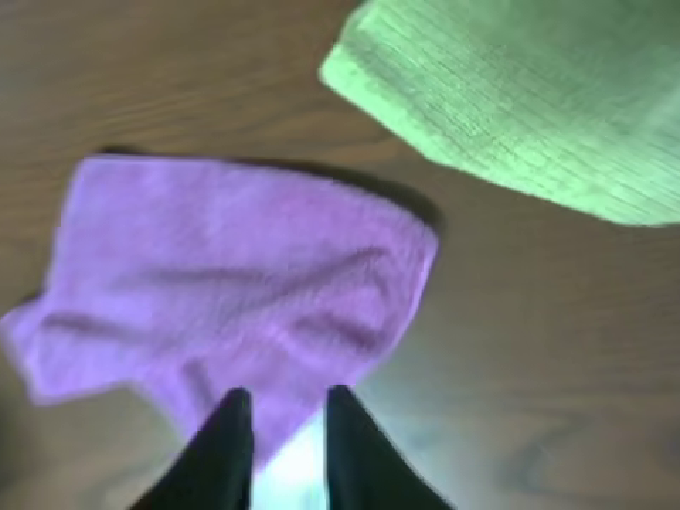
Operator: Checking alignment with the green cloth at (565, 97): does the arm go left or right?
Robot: right
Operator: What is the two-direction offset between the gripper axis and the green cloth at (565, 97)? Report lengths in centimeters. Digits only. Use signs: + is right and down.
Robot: [15.2, -4.6]
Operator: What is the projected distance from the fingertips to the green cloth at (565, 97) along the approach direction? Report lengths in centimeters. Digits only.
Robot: 19.0
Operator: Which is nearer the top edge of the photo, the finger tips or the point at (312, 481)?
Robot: the finger tips
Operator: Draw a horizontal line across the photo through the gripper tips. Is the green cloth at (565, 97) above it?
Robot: yes
